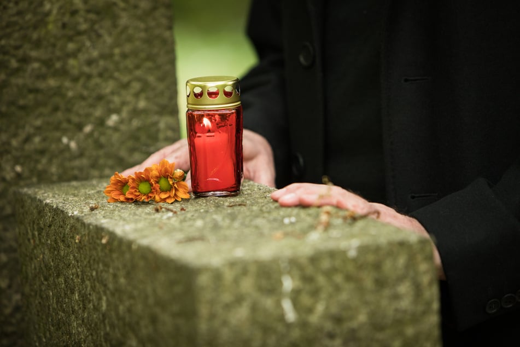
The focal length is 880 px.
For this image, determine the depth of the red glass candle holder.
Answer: Roughly 91.5 centimeters.
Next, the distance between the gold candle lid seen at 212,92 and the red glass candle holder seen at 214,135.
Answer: Estimated: 4.7 centimeters.
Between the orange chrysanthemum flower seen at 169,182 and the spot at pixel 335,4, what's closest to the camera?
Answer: The closer one is the orange chrysanthemum flower seen at 169,182.
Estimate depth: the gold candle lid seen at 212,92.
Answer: The camera is 89.4 centimeters from the gold candle lid seen at 212,92.
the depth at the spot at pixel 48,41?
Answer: Close to 116.9 centimeters.
